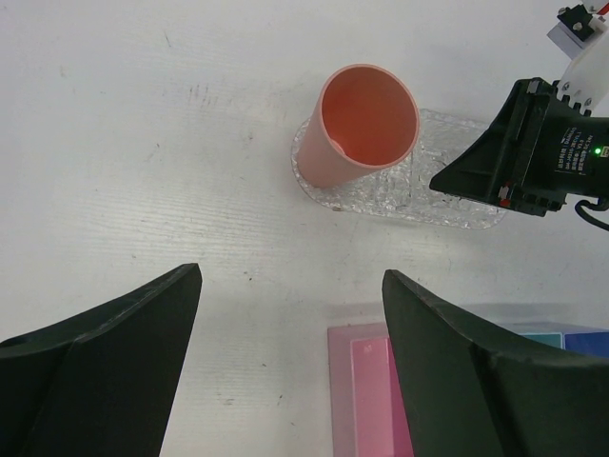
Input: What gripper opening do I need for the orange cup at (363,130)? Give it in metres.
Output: 0.084
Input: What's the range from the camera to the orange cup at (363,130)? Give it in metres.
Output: 0.379
